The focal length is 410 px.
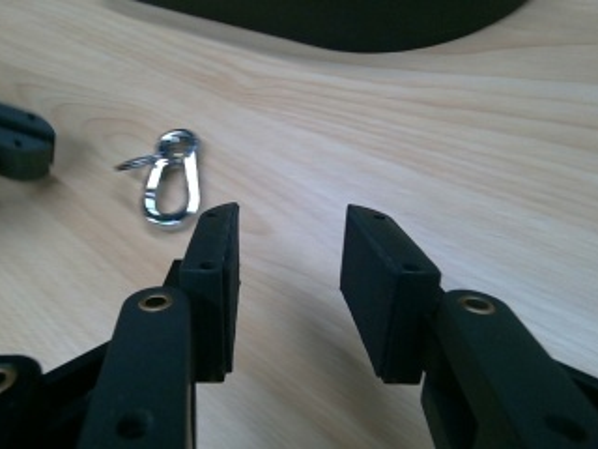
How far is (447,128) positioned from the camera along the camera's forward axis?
158 mm

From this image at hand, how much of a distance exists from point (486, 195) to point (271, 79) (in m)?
0.107

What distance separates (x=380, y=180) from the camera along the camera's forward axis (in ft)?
0.494

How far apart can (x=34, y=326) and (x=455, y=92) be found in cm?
18.5

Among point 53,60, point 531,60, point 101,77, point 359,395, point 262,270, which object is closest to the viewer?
point 359,395

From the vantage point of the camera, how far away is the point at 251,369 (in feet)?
0.400

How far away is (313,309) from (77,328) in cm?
8.5

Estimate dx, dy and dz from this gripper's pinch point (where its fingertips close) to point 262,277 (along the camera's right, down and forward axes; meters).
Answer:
(-0.010, 0.012, 0.025)

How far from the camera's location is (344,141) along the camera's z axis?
0.536ft

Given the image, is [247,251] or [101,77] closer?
[247,251]

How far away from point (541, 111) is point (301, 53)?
0.104m

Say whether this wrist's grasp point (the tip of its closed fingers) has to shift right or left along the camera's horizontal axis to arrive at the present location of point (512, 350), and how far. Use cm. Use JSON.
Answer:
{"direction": "right", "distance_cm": 3.3}

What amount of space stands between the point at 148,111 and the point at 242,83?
4.8 centimetres

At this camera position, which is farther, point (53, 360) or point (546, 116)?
point (546, 116)

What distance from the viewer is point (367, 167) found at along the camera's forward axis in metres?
0.155

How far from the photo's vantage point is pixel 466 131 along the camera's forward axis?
15.6 cm

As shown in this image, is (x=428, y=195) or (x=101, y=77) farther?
(x=101, y=77)

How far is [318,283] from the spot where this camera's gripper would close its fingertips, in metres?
0.026

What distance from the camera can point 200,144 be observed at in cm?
17.6

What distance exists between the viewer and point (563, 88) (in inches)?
6.25

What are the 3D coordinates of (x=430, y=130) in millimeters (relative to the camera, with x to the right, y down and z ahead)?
(49, -36, 159)

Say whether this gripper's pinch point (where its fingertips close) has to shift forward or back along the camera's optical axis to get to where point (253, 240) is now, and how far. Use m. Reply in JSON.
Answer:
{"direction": "forward", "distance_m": 0.033}

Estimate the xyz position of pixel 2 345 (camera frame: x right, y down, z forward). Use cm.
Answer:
(-10.9, 4.5, 13.9)

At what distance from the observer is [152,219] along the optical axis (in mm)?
156

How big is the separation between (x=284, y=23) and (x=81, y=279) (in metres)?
0.149

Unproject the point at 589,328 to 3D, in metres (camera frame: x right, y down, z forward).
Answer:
(0.077, 0.028, 0.115)

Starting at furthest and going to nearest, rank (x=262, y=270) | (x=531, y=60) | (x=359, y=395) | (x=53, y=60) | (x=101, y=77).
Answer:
(x=53, y=60) > (x=101, y=77) > (x=531, y=60) > (x=262, y=270) > (x=359, y=395)
